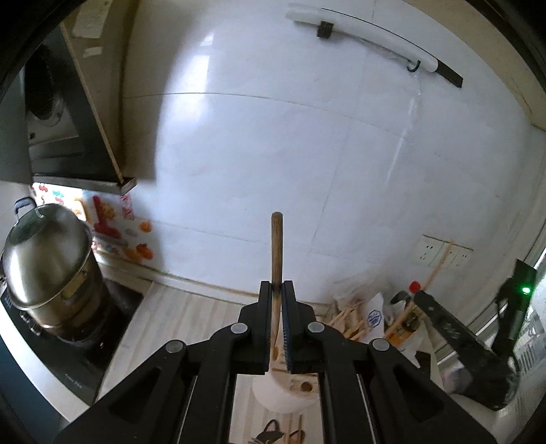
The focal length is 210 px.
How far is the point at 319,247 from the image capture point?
1.487 ft

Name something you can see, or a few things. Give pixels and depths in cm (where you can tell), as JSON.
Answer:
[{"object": "steel lidded pot", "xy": [48, 260]}, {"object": "brown wooden utensil handle", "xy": [276, 246]}, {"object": "range hood", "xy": [59, 110]}, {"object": "white cylindrical utensil holder", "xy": [283, 393], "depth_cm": 24.4}]

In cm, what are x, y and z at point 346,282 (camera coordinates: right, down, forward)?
(18.0, 12.7, 50.0)

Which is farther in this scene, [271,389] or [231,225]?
[231,225]

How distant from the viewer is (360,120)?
0.290 metres

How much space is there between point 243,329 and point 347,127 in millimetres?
335

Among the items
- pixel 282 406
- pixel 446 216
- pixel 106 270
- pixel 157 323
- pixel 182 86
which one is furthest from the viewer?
pixel 106 270

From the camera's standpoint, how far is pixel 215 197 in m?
0.397

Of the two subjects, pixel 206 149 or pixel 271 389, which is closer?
pixel 271 389

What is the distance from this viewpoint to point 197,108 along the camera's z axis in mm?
292

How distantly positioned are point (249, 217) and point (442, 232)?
0.467 m

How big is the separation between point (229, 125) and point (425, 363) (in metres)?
0.831

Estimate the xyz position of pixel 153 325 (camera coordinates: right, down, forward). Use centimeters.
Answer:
(-32.2, 24.5, 44.8)

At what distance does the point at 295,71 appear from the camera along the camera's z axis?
0.251 m

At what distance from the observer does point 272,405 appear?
313 millimetres

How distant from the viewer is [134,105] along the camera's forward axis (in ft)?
0.909

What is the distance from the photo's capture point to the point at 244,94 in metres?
0.278

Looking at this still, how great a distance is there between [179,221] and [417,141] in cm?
51.8
